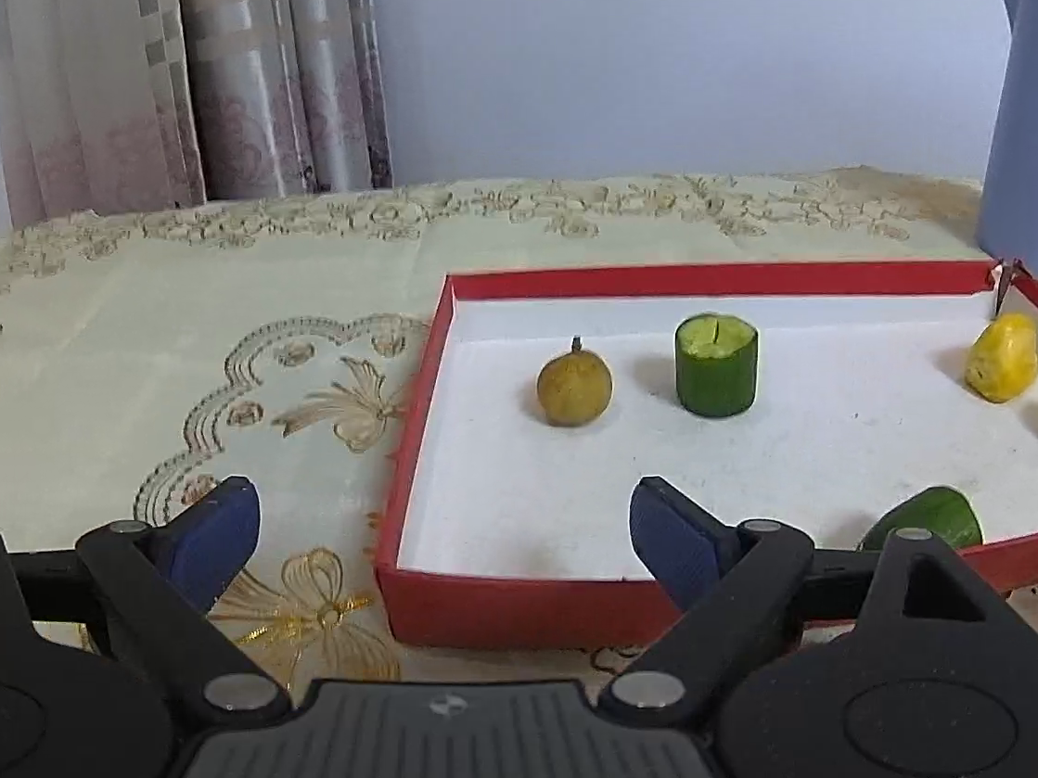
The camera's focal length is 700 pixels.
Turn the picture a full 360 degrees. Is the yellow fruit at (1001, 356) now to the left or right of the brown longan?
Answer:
Right.
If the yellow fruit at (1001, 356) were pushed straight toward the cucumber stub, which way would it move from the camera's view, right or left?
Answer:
Left.
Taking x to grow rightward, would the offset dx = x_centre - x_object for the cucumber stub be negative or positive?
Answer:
Negative.
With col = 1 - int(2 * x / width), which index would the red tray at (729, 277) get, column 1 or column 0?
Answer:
Column 0.
